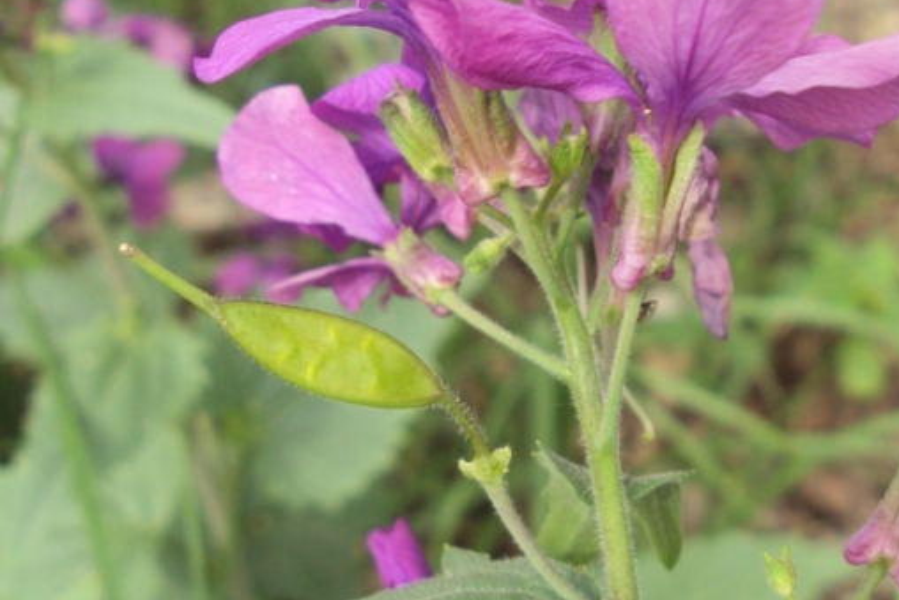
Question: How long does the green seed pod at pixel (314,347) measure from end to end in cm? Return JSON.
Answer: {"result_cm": 2.0}

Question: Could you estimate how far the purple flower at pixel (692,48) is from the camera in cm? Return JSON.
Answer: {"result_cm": 11.1}

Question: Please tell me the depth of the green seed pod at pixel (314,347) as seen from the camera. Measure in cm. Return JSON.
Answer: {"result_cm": 10.9}

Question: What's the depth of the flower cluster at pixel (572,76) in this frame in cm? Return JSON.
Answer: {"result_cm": 11.3}

